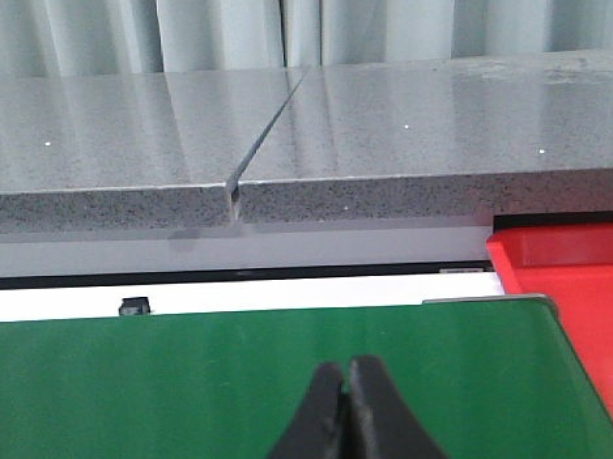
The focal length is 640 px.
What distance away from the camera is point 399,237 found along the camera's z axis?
563 mm

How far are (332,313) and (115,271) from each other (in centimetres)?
29.2

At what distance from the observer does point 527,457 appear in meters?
0.27

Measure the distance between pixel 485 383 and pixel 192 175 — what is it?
0.34 meters

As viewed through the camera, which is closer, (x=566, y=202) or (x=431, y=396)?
(x=431, y=396)

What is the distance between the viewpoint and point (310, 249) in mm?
575

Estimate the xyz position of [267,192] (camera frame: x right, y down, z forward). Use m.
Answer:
(-0.033, -0.031, 0.541)

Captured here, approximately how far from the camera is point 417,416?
0.29 metres

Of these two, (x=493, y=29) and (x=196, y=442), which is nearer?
(x=196, y=442)

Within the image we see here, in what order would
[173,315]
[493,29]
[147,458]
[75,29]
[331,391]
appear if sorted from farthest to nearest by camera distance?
[75,29]
[493,29]
[173,315]
[147,458]
[331,391]

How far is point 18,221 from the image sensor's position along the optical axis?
572mm

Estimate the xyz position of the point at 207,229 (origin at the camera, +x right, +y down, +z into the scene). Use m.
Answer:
(-0.087, 0.000, 0.570)

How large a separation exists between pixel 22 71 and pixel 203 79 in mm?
399

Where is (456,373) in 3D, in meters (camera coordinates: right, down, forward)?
(0.076, 0.072, 0.321)

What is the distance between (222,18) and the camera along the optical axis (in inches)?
43.49

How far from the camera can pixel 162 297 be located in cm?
57.1

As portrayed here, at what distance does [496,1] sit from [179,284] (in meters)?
0.75

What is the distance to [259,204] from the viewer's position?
1.791ft

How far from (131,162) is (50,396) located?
0.32 metres

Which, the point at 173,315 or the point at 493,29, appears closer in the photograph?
the point at 173,315

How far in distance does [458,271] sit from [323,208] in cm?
13.5

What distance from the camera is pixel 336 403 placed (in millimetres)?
96

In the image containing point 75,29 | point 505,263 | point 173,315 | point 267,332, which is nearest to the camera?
point 267,332
